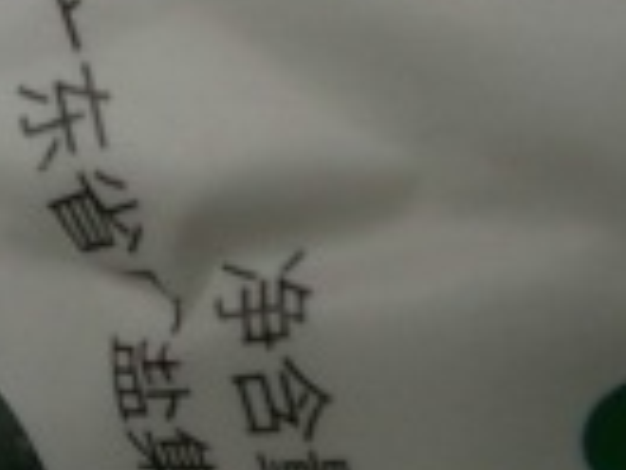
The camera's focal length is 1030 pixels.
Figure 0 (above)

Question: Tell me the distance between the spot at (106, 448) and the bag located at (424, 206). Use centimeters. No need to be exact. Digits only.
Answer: 3

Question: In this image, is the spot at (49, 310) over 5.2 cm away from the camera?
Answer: yep

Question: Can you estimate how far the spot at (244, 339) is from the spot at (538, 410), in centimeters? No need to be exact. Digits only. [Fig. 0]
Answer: 2

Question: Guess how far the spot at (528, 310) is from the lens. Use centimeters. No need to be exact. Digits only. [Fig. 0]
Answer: 6

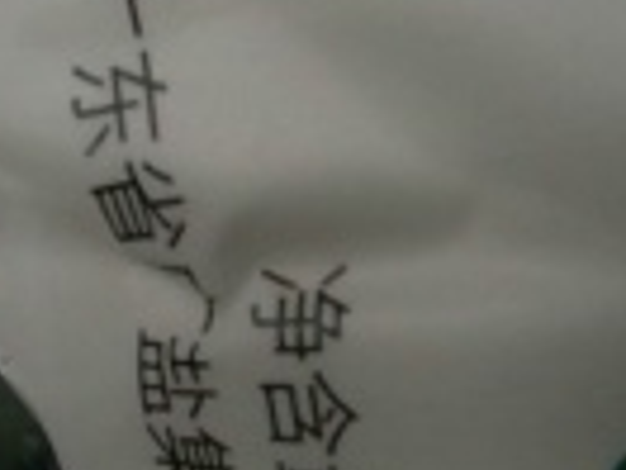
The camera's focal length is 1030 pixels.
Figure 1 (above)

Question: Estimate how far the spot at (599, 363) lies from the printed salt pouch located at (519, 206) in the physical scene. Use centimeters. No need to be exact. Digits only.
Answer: 1

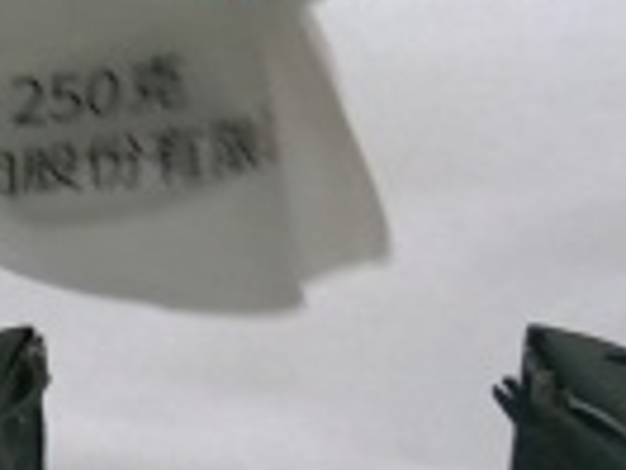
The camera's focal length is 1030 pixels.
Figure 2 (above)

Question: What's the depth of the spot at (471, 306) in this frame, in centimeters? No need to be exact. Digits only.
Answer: 20

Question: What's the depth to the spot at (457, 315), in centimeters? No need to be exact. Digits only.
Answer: 20

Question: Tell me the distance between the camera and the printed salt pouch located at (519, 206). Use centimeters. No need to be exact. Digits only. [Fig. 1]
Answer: 6

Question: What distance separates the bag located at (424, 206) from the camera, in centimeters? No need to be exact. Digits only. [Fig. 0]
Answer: 6

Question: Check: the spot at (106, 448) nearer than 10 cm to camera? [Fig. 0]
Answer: yep

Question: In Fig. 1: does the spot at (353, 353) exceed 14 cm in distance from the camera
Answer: nope

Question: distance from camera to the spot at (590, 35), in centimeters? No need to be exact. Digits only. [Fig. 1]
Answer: 5

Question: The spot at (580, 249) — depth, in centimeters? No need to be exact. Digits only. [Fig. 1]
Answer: 6

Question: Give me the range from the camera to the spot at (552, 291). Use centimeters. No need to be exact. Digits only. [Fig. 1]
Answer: 6

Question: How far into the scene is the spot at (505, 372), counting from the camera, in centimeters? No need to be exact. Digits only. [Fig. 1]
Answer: 6

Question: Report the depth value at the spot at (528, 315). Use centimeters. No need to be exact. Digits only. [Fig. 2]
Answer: 20

